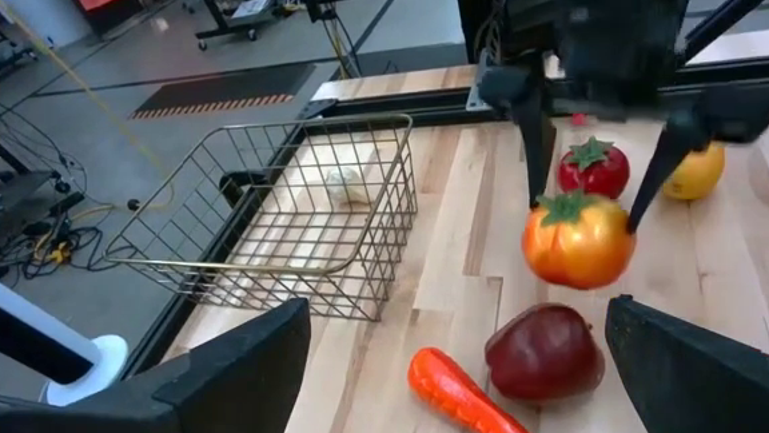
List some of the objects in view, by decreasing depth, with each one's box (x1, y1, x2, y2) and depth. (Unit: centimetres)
- black floor mat: [130, 64, 312, 119], 304.7 cm
- wire basket: [107, 115, 417, 321], 58.0 cm
- red tomato: [557, 136, 630, 199], 43.5 cm
- dark red apple: [485, 303, 605, 401], 30.6 cm

